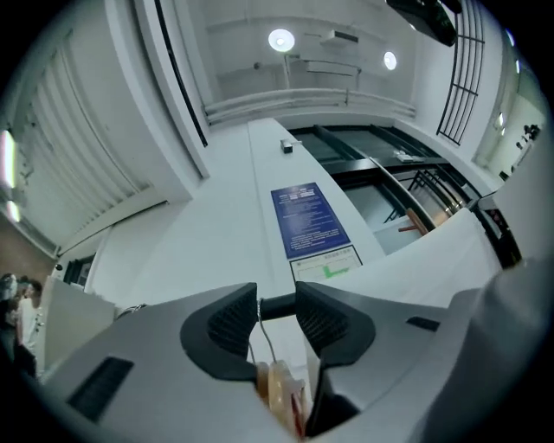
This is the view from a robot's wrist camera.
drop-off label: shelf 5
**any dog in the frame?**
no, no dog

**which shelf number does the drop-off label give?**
It gives shelf 5.

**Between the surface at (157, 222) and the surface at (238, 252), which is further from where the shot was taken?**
The surface at (157, 222).

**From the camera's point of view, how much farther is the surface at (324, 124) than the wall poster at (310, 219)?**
78.0 in.

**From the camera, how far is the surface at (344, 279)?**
18.1 in.

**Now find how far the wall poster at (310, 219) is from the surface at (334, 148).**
85.1 in.

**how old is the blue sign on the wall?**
Can't tell its age from the photo.

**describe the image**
Fisheye view past a dark two-jaw gripper toward a white wall with a blue sign, dark-framed windows and ceiling lights overhead.

